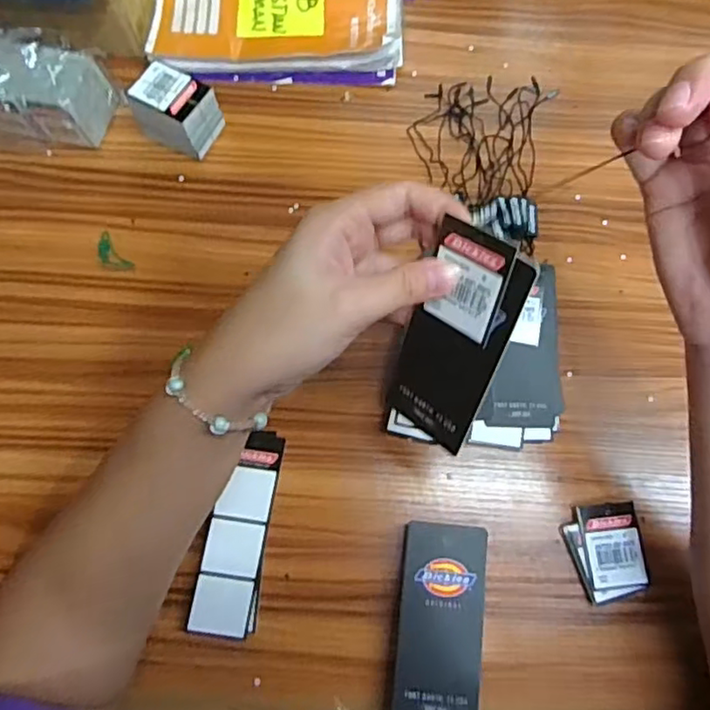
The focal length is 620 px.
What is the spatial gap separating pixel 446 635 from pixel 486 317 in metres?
0.213

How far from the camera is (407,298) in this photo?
0.874ft

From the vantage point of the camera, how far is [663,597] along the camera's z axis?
0.384 metres

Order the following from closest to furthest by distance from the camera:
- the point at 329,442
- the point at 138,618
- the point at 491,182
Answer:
the point at 138,618 → the point at 329,442 → the point at 491,182

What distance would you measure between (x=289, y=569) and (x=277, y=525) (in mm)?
28

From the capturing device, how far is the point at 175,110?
1.472 feet

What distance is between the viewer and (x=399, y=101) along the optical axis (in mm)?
496

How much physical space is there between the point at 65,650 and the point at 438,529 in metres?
0.205

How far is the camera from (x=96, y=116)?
0.483 metres

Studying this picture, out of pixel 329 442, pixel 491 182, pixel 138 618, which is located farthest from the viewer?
pixel 491 182

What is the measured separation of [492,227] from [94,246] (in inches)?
11.73

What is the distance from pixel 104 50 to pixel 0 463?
31.3 centimetres

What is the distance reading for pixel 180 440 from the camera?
28.1 centimetres

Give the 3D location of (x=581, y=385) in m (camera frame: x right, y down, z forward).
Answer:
(0.160, 0.021, 0.427)

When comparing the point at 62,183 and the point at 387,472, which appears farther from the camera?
the point at 62,183

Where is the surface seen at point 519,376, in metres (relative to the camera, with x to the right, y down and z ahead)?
(0.112, 0.014, 0.415)

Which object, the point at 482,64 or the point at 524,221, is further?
the point at 482,64

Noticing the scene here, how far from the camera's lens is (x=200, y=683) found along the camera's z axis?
39.5 centimetres

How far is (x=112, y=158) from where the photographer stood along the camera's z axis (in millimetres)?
500

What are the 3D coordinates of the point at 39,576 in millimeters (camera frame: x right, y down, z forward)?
(-143, 100, 305)

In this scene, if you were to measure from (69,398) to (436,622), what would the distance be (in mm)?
282

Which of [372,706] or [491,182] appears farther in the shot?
[491,182]

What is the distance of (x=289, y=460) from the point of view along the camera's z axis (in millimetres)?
419
